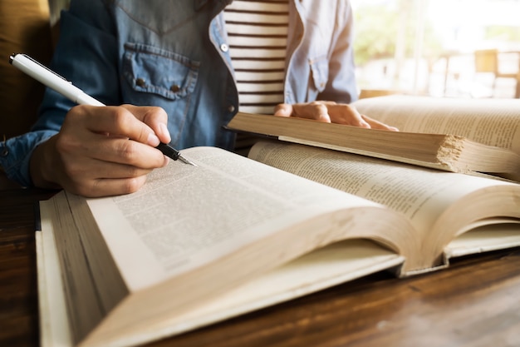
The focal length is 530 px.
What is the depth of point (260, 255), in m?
0.231
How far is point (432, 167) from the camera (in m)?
0.314
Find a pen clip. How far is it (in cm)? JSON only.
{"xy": [38, 63], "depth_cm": 34.0}
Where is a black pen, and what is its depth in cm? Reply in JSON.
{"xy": [72, 92], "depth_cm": 34.5}
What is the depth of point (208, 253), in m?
0.226
